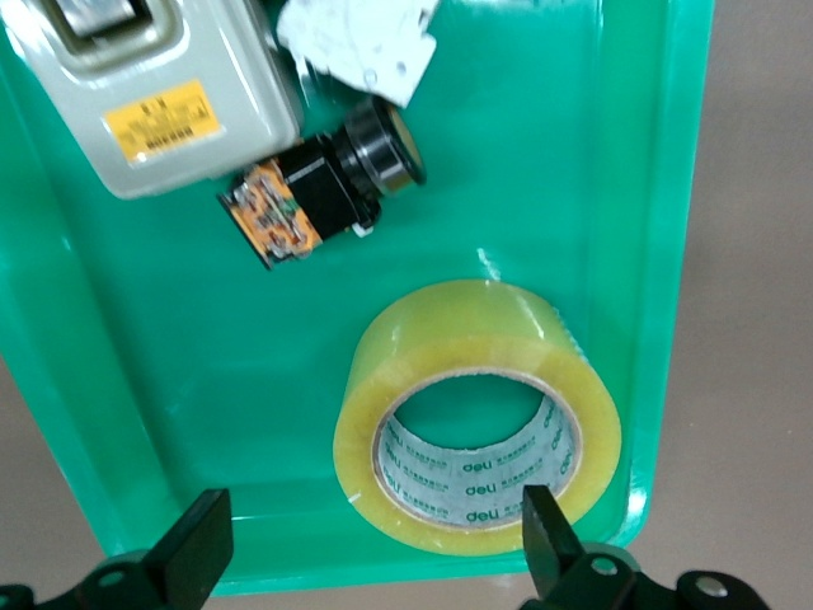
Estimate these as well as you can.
sensor-to-tape at pixel 477,413 distance: 9.4 inches.
left-right and up-down from the tool axis to the tape at pixel 477,413: Right 1.7 inches / up 0.2 inches.
